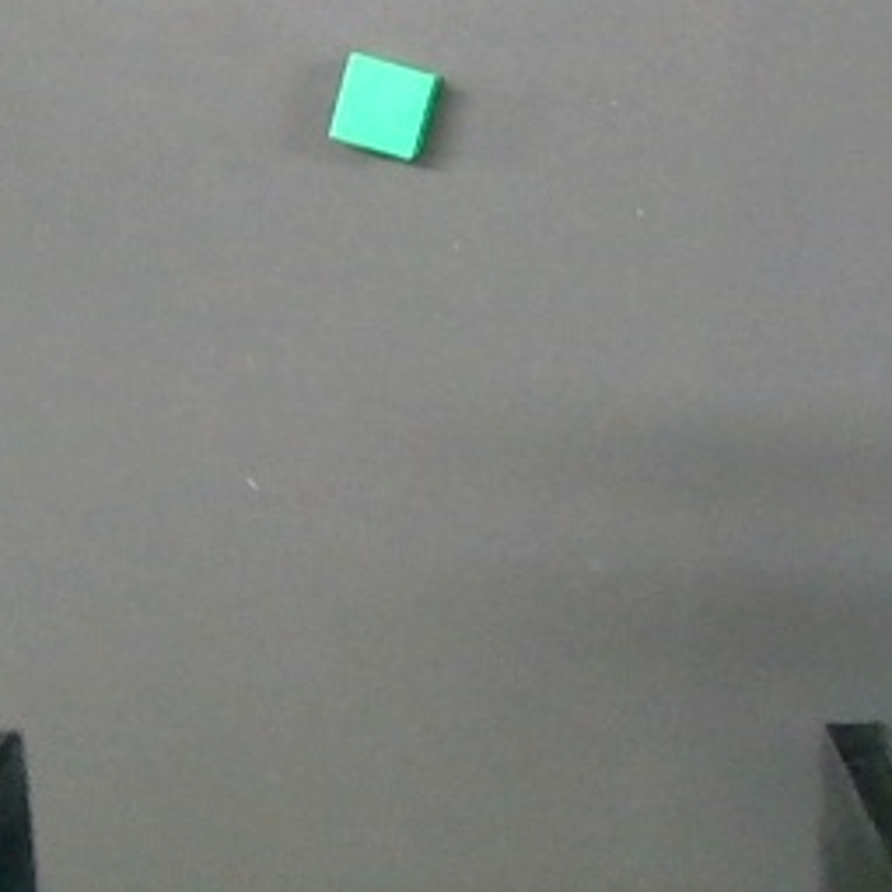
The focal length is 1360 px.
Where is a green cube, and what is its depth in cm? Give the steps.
Location: (383, 113)
Endpoints: (341, 95), (428, 120)
Span in the image = √((428 - 341)² + (120 - 95)²) = 91 px
Real span ≈ 3.7 cm
Distance from the camera = focal length × real span / span in the image = 1360 × 3.7 / 91 = 55.3 cm
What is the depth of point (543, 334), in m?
0.60
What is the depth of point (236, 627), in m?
0.62
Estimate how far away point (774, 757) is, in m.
0.63
